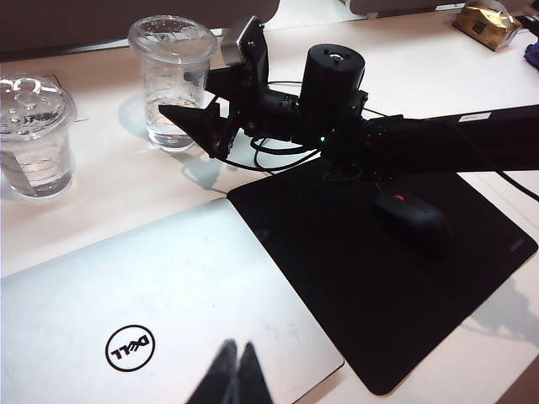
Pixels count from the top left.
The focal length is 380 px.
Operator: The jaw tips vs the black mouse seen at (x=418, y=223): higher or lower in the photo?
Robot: lower
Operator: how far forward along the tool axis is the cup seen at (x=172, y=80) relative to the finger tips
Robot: 14.7 in
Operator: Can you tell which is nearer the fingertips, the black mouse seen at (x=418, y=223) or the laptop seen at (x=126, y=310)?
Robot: the laptop
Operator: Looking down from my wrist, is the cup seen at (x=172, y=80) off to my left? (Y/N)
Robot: Y
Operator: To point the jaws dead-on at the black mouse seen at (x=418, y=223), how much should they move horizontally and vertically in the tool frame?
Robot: 7.3 in right; 7.1 in down
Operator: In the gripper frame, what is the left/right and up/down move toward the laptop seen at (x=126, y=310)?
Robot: 5.1 in left; 7.0 in down
